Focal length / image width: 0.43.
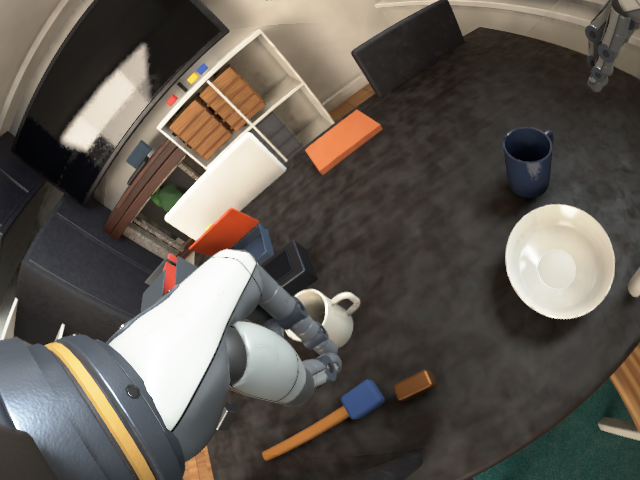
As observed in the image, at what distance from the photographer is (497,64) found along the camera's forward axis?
594 mm

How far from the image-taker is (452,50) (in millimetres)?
752

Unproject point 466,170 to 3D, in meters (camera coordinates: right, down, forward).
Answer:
(0.303, -0.144, 0.505)

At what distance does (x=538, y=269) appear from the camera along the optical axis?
0.33m

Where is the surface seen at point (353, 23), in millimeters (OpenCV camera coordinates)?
(327, -2113, 2106)

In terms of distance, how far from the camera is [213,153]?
2.08 m

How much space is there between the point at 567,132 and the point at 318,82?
2.52 m

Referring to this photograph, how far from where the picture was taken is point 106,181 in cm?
231.9

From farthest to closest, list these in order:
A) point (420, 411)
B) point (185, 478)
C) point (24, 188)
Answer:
1. point (24, 188)
2. point (185, 478)
3. point (420, 411)

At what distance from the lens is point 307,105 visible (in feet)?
8.20

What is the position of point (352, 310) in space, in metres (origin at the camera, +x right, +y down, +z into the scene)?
(0.057, 0.124, 0.472)

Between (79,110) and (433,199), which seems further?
(79,110)

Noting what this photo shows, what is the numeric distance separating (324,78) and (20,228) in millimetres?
3422

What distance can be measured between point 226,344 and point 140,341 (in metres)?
0.03

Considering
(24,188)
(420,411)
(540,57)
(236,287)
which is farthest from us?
(24,188)

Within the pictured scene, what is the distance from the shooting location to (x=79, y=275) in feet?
5.60

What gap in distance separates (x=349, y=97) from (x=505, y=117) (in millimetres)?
2372

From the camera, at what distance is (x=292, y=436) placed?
0.41 m

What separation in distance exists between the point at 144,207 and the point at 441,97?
2.83 metres

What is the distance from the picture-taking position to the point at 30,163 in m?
1.50

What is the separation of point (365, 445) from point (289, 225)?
55.8 cm

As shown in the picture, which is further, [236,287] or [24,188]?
[24,188]

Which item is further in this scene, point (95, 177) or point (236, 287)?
point (95, 177)
